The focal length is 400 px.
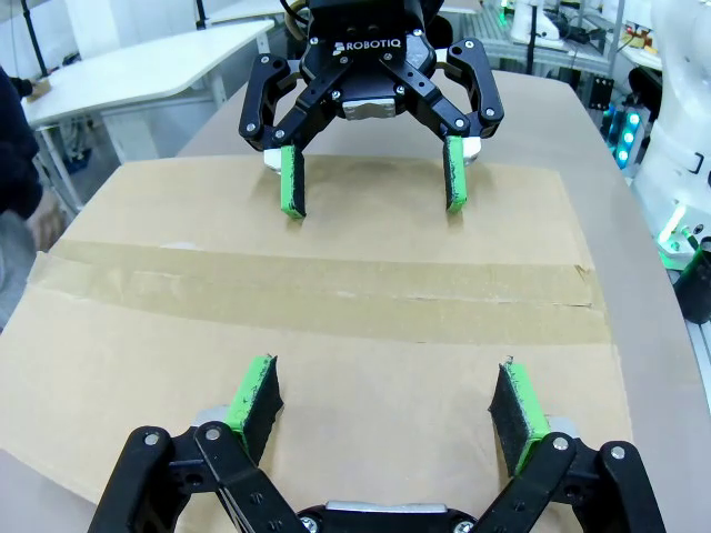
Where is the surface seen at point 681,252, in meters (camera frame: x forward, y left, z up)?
(0.480, -0.503, 0.030)

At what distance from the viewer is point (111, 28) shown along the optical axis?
1.307 meters

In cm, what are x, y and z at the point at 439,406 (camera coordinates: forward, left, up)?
(15.1, -3.3, -5.3)

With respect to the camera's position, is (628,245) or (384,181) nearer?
(384,181)

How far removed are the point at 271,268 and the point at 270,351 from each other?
0.052m

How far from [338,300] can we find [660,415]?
0.257 m

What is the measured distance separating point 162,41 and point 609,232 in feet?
4.665

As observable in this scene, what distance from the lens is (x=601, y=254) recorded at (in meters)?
0.340

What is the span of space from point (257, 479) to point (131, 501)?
0.029m

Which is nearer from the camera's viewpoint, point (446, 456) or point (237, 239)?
point (446, 456)

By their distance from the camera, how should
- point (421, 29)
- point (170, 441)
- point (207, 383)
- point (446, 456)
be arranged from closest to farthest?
point (170, 441) → point (446, 456) → point (207, 383) → point (421, 29)

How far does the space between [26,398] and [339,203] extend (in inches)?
8.41

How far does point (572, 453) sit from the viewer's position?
0.083 metres

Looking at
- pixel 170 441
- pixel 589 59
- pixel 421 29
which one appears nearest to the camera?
pixel 170 441

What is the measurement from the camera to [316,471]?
136 mm

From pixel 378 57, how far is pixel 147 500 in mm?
239

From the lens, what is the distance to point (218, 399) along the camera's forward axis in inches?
6.23

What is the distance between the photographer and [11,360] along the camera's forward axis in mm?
169

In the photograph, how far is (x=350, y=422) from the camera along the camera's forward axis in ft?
0.490

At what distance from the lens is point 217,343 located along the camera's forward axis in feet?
0.587

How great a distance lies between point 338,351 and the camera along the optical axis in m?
0.172

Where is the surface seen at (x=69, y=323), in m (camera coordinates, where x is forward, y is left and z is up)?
(0.188, 0.163, -0.029)

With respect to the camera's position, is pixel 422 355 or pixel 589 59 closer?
pixel 422 355
